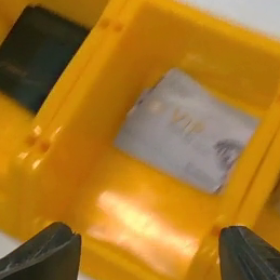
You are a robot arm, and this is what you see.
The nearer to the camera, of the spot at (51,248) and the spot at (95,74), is the spot at (51,248).
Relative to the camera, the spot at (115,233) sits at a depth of 327mm.
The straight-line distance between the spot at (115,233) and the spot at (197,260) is 98mm.
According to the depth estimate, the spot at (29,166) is 270mm from the camera.
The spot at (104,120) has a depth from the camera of 325mm.
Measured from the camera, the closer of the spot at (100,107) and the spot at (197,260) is the spot at (197,260).
